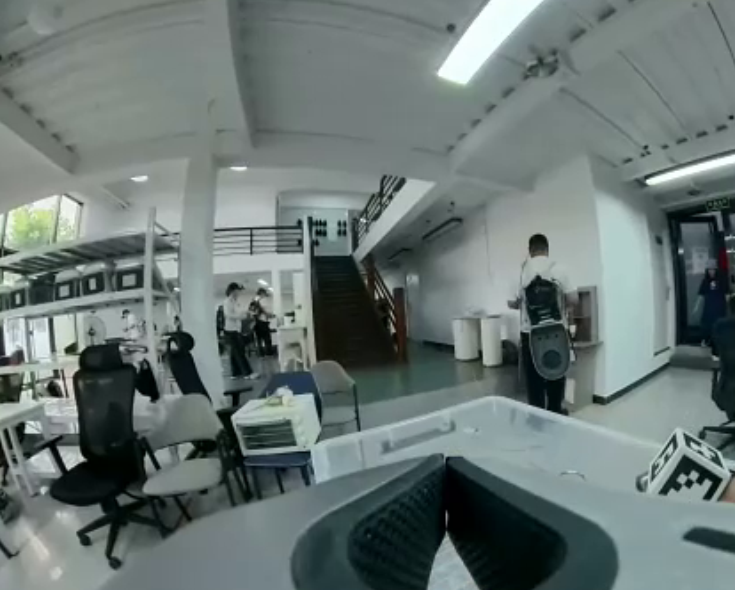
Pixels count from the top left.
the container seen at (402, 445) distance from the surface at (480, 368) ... 3.2 metres
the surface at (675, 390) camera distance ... 1.7 metres
